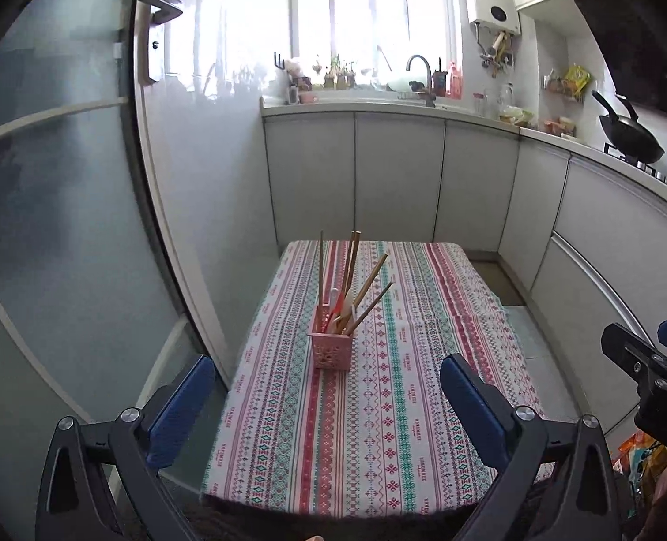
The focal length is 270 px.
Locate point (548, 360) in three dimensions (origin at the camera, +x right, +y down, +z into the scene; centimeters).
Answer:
(87.1, 35.3, 79.4)

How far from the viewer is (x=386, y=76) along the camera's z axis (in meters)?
1.388

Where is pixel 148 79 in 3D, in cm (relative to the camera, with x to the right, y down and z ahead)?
(-25.8, -27.4, 24.2)

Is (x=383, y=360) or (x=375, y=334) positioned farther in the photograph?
(x=375, y=334)

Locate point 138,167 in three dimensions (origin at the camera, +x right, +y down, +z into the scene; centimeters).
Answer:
(-26.9, -14.6, 28.5)

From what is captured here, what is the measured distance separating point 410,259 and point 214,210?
605 mm

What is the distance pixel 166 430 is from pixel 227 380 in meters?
0.564

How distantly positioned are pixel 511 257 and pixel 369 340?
3.544 feet

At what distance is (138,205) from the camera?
0.302m

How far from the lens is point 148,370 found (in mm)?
313

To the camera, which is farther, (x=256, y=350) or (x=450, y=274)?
(x=450, y=274)

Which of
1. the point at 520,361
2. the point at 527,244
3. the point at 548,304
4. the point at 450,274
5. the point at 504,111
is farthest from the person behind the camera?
the point at 504,111

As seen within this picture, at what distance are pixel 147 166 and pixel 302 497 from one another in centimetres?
51.6

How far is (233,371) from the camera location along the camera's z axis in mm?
594

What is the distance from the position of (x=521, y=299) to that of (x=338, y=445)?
47.44 inches

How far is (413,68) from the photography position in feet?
3.815

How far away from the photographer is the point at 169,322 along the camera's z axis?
0.387m

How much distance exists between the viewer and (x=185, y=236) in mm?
410

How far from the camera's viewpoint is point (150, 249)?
34.0 cm

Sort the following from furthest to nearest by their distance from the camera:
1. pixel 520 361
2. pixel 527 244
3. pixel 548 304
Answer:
pixel 527 244 → pixel 548 304 → pixel 520 361

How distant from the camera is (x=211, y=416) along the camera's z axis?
489 mm

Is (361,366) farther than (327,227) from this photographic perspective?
No

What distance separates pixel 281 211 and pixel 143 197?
1.017 meters
